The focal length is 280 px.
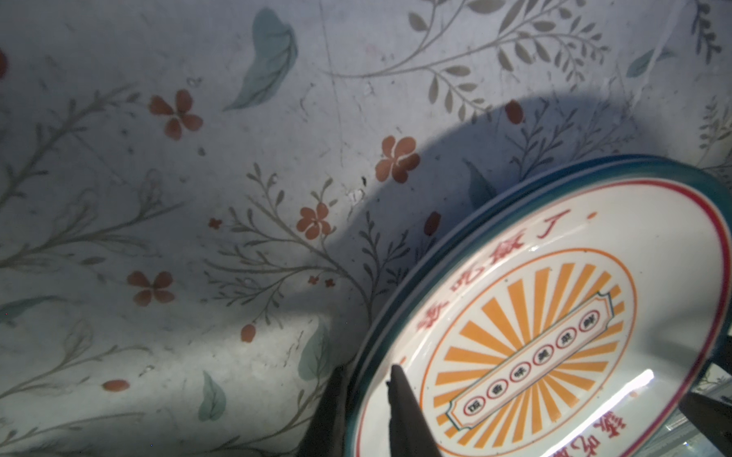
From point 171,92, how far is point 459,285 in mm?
106

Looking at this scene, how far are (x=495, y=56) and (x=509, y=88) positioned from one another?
12 millimetres

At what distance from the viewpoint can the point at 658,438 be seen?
0.248 m

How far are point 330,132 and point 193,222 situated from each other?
0.171ft

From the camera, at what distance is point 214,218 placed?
0.090 metres

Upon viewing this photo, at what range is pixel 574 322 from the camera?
136 mm

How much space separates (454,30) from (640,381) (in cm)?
20.6

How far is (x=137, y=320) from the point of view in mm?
96

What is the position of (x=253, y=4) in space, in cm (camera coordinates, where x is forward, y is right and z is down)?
(7.3, -3.0, -5.6)

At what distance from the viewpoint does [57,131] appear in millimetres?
73

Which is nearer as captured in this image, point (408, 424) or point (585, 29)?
point (408, 424)

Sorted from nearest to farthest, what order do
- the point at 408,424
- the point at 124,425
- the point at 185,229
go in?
the point at 408,424 < the point at 185,229 < the point at 124,425

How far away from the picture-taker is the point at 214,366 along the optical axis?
11.1 centimetres

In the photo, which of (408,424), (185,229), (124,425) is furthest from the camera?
(124,425)

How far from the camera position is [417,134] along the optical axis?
97mm

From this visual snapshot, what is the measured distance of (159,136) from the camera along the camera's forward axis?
7.9cm

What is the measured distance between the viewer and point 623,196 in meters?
0.099

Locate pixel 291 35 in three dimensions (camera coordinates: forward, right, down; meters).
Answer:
(0.078, -0.021, -0.051)

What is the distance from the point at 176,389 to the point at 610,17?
21.0 centimetres

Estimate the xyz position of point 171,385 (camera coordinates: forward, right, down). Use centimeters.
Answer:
(10.9, -7.6, 5.7)

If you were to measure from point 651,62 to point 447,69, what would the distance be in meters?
0.090

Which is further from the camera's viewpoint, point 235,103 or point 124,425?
point 124,425

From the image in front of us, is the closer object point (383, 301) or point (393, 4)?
point (393, 4)
